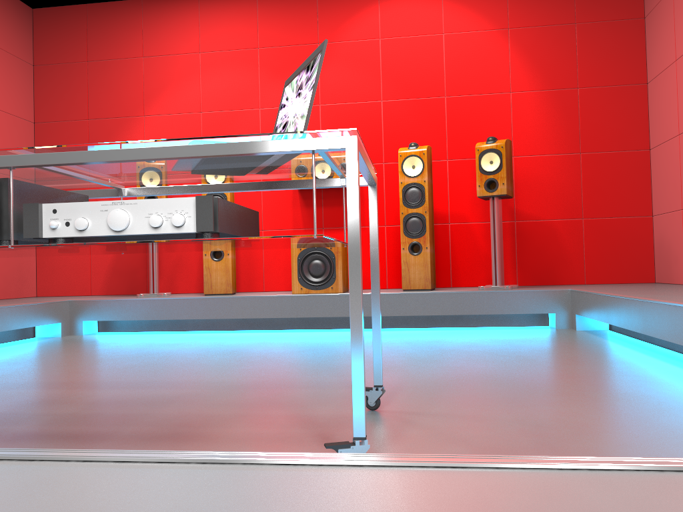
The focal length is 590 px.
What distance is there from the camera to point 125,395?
2013mm

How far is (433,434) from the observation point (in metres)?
1.44

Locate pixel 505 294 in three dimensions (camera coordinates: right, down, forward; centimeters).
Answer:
(105, 25, 378)

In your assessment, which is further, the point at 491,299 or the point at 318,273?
the point at 318,273

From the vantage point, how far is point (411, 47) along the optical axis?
15.4 ft

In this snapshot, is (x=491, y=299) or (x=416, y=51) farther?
(x=416, y=51)

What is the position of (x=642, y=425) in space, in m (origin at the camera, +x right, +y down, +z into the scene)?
(0.75, 0.42, 1.47)

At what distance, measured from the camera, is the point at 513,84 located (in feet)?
15.0

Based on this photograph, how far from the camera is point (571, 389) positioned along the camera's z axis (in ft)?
6.32

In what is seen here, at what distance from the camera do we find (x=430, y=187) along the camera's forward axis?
13.8 feet

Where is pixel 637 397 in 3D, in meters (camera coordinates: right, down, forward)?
(0.89, 0.43, 1.78)

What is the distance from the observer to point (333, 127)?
4756mm

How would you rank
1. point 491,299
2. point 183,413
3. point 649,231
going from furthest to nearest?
point 649,231, point 491,299, point 183,413

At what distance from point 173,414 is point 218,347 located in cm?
155

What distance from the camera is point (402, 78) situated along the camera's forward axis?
185 inches

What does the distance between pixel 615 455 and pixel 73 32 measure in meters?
5.33

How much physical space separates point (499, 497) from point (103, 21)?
554 centimetres

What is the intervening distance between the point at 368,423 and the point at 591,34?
13.4 feet

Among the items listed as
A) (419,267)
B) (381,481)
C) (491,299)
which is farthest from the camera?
(419,267)

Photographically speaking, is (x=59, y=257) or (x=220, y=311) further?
(x=59, y=257)

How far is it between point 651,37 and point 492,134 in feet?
4.31

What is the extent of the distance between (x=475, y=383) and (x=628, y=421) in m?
0.61

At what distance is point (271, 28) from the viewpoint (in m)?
4.84
